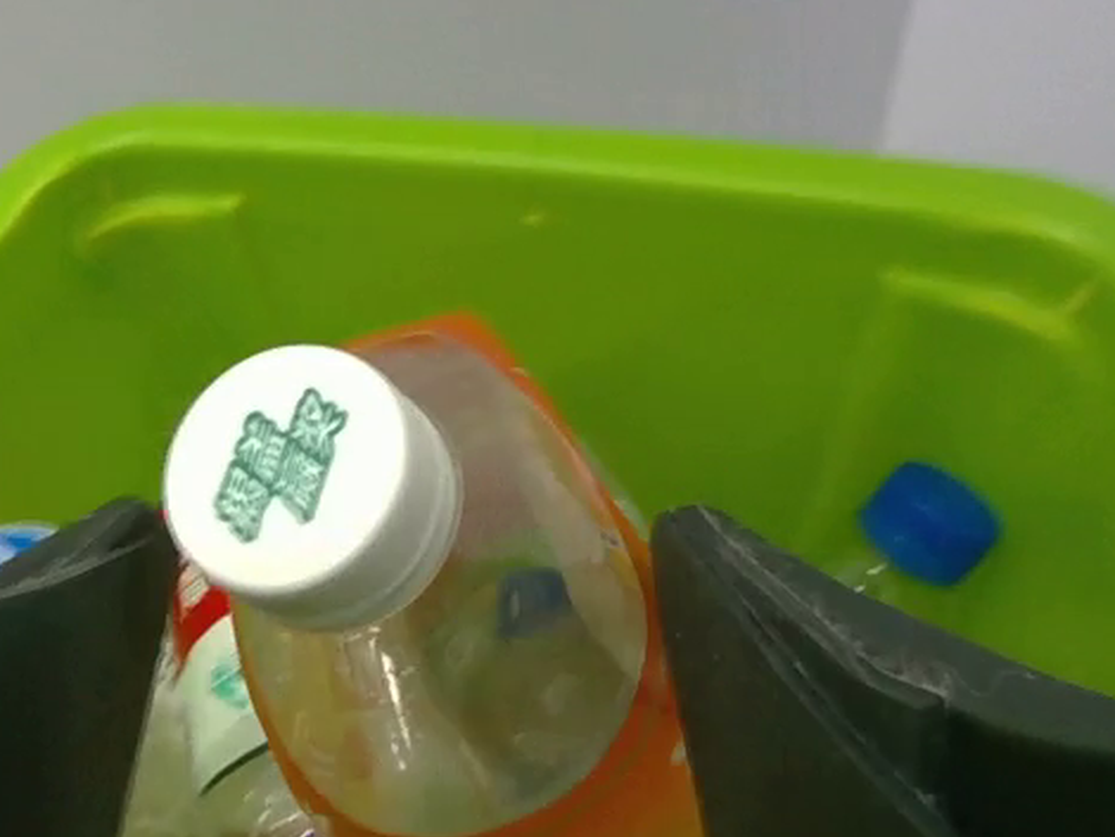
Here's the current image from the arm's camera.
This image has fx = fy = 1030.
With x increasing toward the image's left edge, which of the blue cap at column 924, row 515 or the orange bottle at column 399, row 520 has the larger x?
the orange bottle
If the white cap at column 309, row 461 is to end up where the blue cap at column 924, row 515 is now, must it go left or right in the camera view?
right
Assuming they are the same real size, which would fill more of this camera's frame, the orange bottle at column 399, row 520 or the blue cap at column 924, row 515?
the orange bottle
